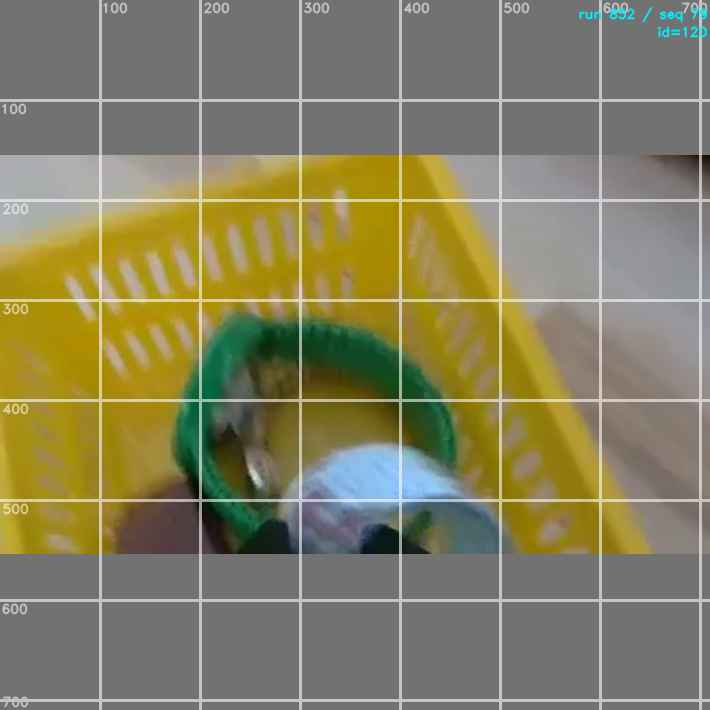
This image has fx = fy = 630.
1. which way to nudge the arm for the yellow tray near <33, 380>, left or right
left
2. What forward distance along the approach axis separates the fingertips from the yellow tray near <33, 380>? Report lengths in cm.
about 5.1 centimeters
